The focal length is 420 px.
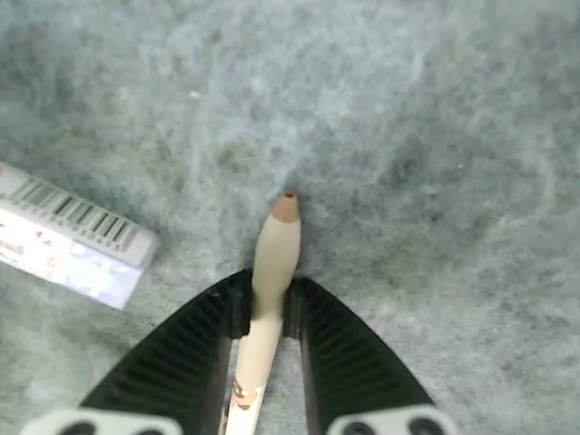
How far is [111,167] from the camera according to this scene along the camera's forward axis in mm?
100

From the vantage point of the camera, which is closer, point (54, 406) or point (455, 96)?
point (455, 96)

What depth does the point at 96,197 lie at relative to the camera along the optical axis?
0.345 ft

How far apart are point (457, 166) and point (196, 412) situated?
7.5 cm

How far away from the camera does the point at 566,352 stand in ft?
0.410

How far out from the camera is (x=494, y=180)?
0.095 m

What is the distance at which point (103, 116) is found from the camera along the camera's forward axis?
0.093 m

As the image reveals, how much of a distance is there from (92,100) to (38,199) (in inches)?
1.08

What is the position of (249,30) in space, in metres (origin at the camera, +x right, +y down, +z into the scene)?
(-0.008, -0.036, 0.081)

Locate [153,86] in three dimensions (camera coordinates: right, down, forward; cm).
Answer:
(-2.8, -2.7, 8.8)

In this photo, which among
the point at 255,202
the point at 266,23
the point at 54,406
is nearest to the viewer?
the point at 266,23

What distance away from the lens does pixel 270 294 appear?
11.2 cm

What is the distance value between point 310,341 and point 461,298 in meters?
0.045

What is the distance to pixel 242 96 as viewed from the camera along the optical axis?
3.47 inches

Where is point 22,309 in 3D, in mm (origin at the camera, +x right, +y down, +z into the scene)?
(-81, 28, 130)

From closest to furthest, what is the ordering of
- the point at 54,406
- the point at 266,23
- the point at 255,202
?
the point at 266,23
the point at 255,202
the point at 54,406

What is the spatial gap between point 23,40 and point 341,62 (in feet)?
0.207

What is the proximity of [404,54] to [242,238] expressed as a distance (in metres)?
0.057

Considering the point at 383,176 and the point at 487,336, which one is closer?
the point at 383,176

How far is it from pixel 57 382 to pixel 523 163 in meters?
0.161

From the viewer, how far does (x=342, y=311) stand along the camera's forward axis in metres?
0.108

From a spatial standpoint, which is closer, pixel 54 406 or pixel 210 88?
pixel 210 88

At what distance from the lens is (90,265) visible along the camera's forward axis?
101 mm
